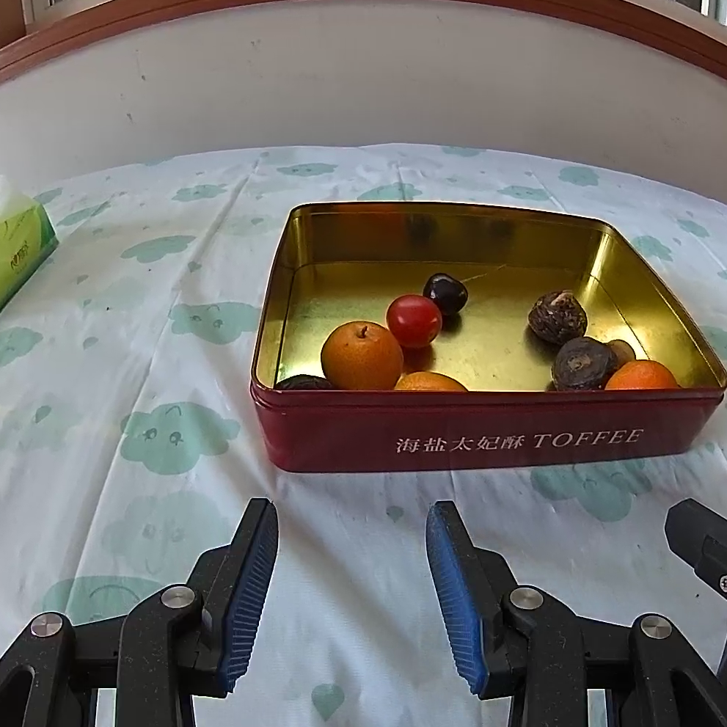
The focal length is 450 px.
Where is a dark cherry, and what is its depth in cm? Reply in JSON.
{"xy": [444, 294], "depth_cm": 26.7}
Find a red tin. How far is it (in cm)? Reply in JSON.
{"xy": [483, 442], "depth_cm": 18.8}
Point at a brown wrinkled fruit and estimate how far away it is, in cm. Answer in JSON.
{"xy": [582, 364], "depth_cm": 21.5}
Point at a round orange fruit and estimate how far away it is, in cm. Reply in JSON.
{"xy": [362, 356], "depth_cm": 21.2}
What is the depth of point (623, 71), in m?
0.480
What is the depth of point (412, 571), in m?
0.170
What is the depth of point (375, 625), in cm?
15.5
